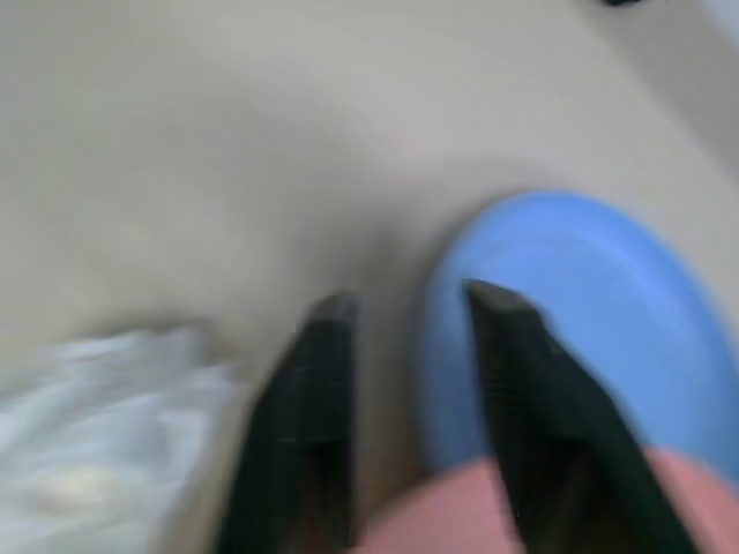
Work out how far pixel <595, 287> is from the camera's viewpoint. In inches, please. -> 9.5
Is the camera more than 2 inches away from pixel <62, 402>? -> Yes
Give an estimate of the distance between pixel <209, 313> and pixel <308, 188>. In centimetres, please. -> 6.9
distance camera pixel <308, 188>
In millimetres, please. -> 196
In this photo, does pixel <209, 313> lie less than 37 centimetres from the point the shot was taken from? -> Yes
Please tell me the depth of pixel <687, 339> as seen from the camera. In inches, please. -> 9.7
